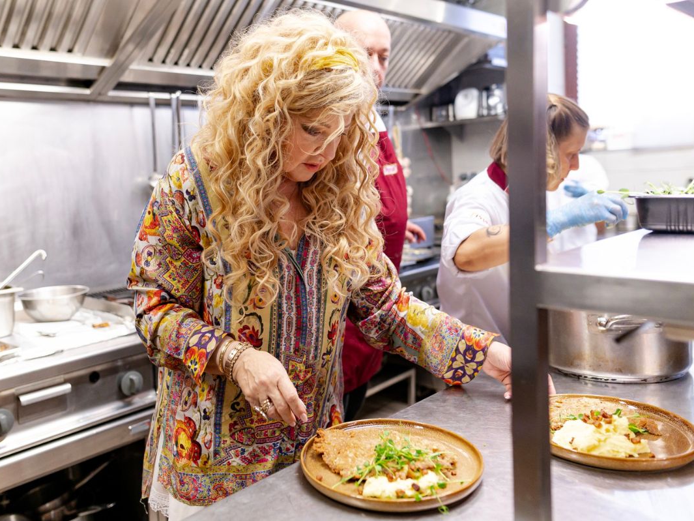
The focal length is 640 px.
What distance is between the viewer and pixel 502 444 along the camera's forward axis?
1208mm

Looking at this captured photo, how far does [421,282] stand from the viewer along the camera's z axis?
3370 millimetres

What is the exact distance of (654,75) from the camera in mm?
3944

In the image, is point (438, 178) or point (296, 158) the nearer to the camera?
point (296, 158)

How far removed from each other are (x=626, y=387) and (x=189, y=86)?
2.23m

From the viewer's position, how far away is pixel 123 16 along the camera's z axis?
2384 millimetres

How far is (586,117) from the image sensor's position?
74.7 inches

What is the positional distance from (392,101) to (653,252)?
3.35 m

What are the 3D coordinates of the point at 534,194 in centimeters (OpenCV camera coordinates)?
(20, -7, 68)

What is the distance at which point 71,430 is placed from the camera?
1.97 meters

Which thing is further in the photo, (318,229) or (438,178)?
(438,178)

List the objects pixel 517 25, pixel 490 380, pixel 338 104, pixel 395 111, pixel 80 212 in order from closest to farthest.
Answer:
1. pixel 517 25
2. pixel 338 104
3. pixel 490 380
4. pixel 80 212
5. pixel 395 111

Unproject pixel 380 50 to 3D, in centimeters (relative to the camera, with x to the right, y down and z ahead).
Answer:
(13, -79, 240)

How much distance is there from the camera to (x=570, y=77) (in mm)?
2590

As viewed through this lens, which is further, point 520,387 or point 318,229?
point 318,229

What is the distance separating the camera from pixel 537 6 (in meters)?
0.65

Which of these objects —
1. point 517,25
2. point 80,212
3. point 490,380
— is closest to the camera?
point 517,25

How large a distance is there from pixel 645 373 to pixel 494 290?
62 cm

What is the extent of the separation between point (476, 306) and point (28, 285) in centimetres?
176

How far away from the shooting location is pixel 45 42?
2.34 m

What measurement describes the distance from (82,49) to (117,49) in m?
0.13

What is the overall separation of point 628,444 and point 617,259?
514 millimetres

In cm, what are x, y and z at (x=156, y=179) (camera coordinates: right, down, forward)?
(-84, -36, 282)
